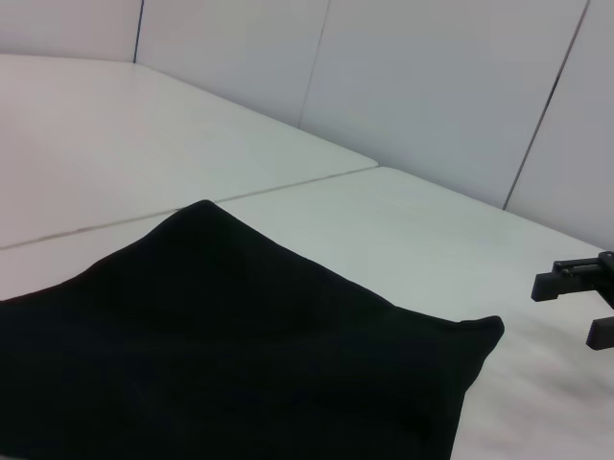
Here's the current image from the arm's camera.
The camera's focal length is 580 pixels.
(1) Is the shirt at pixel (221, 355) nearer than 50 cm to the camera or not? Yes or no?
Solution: Yes
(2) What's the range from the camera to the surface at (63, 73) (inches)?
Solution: 34.0 in
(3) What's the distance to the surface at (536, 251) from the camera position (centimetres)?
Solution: 66.3 cm
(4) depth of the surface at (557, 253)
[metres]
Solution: 0.678 m
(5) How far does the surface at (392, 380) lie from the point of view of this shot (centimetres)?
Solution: 34.2 cm
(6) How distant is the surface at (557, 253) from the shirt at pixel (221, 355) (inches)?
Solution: 19.2 in
